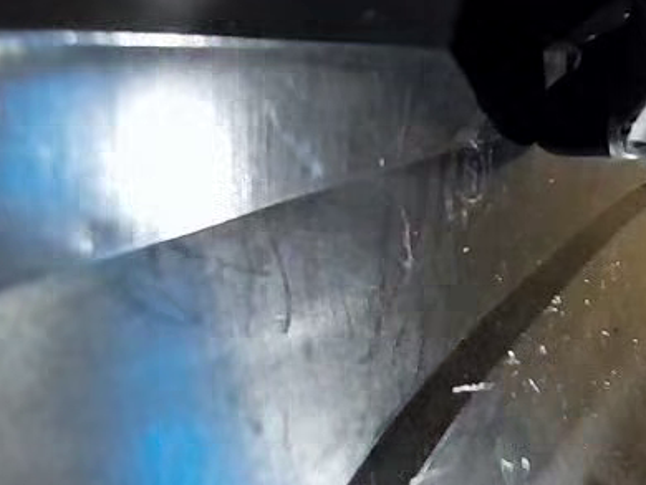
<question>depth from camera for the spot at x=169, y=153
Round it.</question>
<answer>3 in</answer>
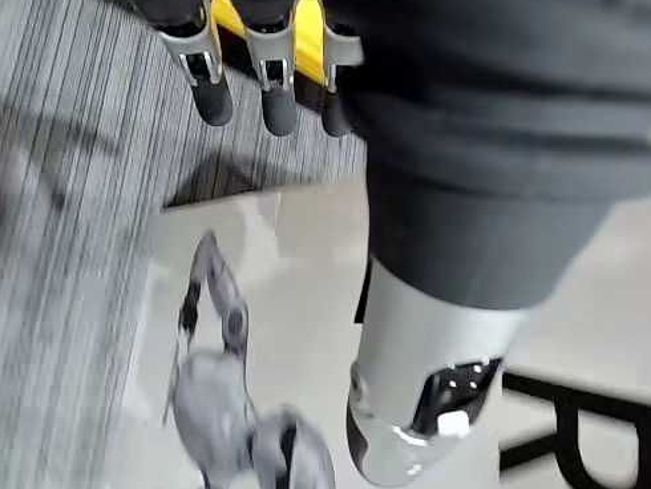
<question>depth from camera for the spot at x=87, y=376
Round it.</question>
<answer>20 in</answer>
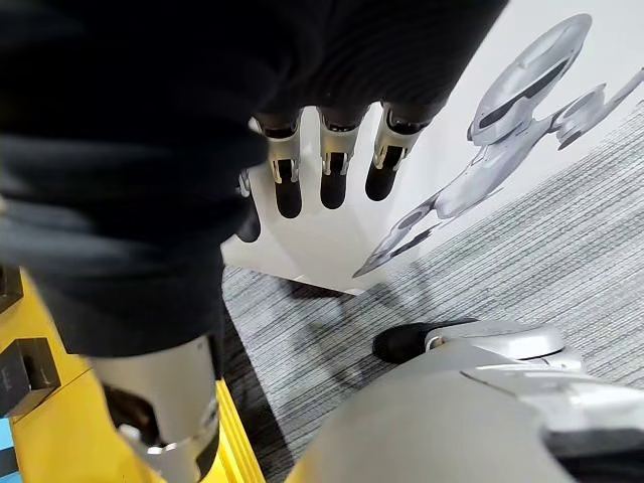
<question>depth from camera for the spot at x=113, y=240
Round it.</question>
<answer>2 in</answer>
